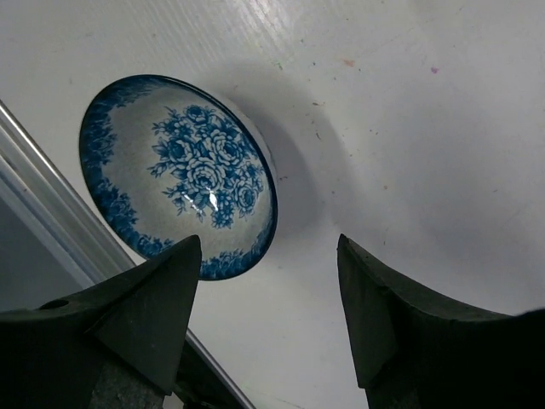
distance camera to the patterned bowl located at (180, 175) = 22.6 centimetres
sideways move to the patterned bowl = Left 6.2 centimetres
